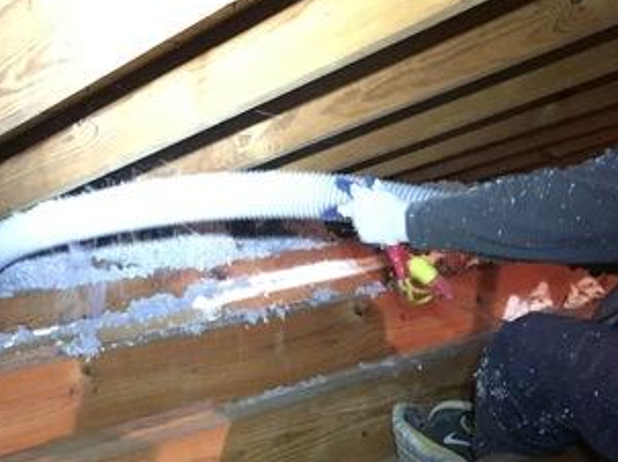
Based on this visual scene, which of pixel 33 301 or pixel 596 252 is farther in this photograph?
pixel 33 301

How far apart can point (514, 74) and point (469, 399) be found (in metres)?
0.83

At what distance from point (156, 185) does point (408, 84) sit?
64 centimetres

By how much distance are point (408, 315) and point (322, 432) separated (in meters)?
0.69

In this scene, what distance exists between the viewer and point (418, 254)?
214 cm

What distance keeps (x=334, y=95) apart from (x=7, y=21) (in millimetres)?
757

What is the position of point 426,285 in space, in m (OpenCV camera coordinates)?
(0.33, 0.15, 2.53)

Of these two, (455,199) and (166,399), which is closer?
(455,199)

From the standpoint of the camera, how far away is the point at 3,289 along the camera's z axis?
2.42m

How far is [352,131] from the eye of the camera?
8.04ft

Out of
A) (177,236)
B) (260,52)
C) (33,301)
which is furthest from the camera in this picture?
(177,236)

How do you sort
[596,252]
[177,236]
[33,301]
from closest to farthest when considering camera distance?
[596,252]
[33,301]
[177,236]

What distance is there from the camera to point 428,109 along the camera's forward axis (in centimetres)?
236

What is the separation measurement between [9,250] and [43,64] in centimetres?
80

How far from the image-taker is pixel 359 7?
1697mm

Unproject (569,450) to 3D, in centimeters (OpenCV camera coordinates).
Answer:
(54, 45, 183)

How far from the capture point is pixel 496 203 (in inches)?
62.8

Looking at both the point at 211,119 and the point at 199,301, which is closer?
the point at 211,119

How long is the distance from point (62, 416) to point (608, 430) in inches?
43.9

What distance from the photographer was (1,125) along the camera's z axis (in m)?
1.90

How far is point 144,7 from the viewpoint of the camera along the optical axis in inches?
61.2

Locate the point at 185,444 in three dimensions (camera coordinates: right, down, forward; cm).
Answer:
(-24, 41, 174)

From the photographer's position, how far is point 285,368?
90.4 inches
